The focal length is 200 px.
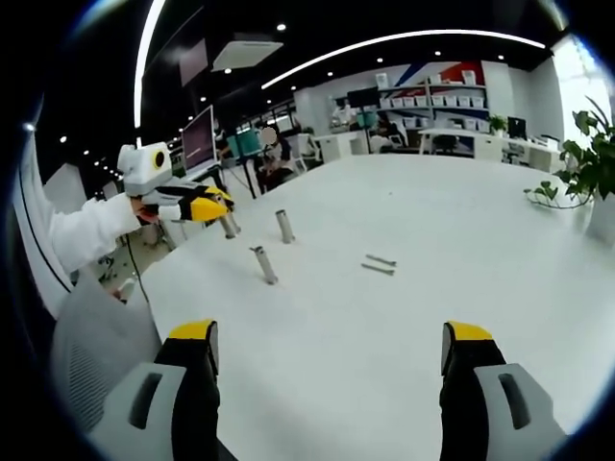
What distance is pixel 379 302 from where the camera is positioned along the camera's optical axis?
230mm

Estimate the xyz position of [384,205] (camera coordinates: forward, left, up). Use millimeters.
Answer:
(461, -155, 71)

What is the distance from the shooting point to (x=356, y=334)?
0.198 m

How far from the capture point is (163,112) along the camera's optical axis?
2.981 meters

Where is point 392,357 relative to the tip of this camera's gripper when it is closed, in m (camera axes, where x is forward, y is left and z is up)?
(0.038, -0.067, -0.057)

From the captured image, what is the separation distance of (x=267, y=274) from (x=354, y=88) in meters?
5.775

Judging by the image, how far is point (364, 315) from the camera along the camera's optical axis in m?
0.218

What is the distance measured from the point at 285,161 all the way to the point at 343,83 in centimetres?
396.4

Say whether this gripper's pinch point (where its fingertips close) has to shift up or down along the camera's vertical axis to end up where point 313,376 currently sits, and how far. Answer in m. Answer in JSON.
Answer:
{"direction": "down", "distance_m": 0.075}

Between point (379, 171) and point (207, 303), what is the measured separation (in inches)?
27.88

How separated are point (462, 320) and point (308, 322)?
0.180m

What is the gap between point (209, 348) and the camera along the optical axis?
0.075 m

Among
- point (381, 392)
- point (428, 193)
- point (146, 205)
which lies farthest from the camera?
point (428, 193)

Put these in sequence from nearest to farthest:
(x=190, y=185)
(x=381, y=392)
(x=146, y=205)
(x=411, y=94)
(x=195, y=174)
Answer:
(x=381, y=392) → (x=146, y=205) → (x=190, y=185) → (x=195, y=174) → (x=411, y=94)

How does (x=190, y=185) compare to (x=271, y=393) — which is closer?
(x=271, y=393)

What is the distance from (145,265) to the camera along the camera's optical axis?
2064 millimetres

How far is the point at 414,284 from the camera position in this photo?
237mm

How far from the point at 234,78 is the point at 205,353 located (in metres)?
5.033

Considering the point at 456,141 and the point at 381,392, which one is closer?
the point at 381,392

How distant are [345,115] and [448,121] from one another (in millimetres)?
2428

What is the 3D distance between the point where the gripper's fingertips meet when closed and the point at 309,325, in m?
0.108

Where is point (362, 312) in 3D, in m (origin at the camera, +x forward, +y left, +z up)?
(0.222, -0.051, -0.090)

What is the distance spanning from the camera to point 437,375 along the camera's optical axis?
131 mm

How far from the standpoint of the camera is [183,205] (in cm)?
21.6

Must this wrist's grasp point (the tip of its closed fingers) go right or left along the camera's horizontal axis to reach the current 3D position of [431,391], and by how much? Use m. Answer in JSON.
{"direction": "right", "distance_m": 0.095}

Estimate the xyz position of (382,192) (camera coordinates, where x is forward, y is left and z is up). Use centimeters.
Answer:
(53.2, -17.5, 11.7)

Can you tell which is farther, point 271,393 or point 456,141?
point 456,141
